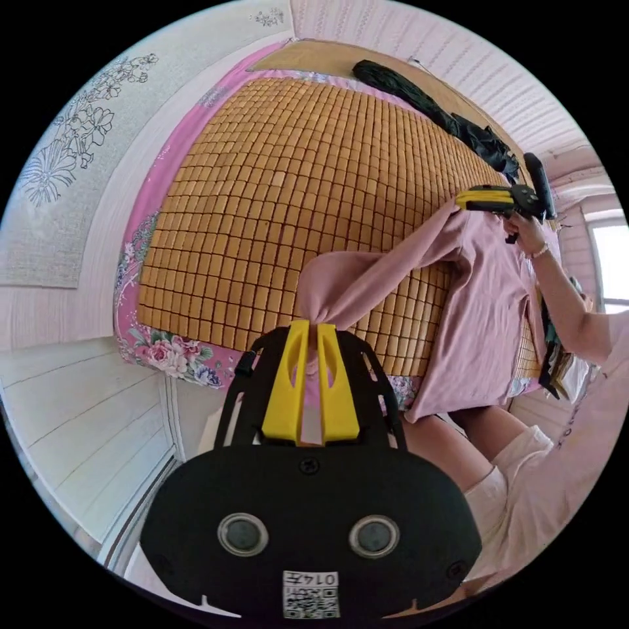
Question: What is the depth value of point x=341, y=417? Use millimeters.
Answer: roughly 66 millimeters

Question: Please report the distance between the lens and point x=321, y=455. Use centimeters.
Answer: roughly 5 centimeters

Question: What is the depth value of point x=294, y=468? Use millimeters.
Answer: roughly 45 millimeters

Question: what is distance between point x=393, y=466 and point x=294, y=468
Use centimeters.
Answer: roughly 3 centimeters

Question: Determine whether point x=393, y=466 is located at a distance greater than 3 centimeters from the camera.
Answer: yes

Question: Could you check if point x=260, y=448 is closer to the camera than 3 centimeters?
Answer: no

